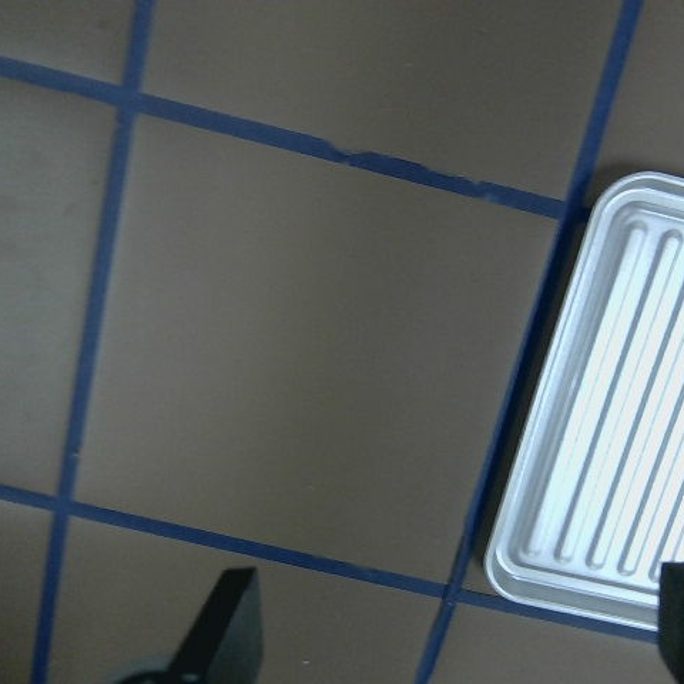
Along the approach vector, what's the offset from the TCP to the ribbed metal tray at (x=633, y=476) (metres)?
Roughly 0.224 metres.
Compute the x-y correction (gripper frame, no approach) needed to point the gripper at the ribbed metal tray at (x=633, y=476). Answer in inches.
It's 4.7 inches right and 1.8 inches down in the gripper's frame.
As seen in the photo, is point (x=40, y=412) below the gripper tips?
No.
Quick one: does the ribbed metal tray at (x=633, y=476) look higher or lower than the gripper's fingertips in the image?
In the image, the ribbed metal tray at (x=633, y=476) appears higher than the gripper's fingertips.
